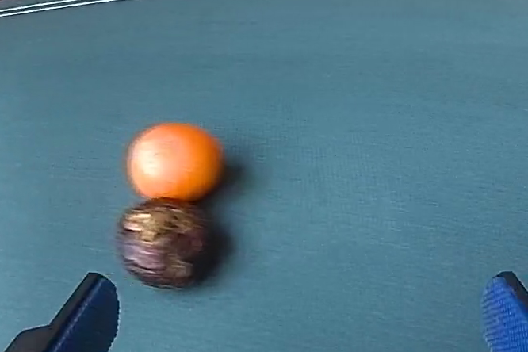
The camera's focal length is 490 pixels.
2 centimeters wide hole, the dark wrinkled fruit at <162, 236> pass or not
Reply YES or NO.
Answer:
NO.
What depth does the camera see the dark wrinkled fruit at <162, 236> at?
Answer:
Approx. 0.19 meters.
